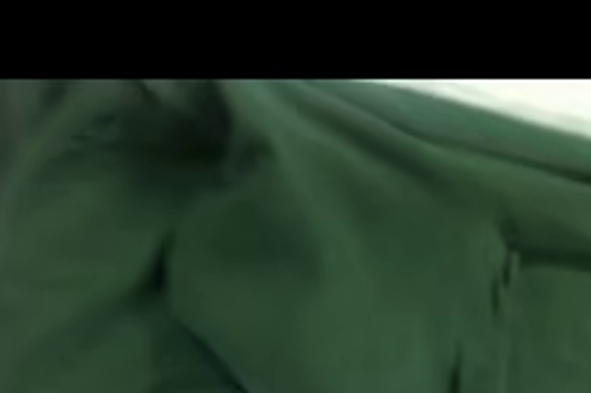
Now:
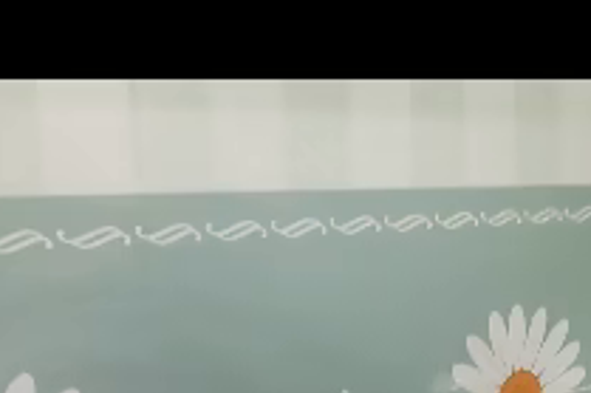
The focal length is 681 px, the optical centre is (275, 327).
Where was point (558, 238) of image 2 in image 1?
out of view
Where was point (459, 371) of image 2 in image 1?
out of view
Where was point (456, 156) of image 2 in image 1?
out of view
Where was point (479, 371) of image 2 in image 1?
out of view
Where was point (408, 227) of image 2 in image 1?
out of view
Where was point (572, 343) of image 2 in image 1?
out of view
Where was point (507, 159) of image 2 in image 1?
out of view
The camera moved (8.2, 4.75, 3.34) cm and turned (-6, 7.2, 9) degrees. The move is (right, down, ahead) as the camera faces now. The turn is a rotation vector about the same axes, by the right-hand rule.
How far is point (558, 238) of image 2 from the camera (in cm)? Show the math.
Match in image 1: out of view, so can't triangulate
Depth by eye ≈ 43.2 cm
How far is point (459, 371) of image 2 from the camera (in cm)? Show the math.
Match in image 1: out of view, so can't triangulate
Depth by eye ≈ 40.6 cm
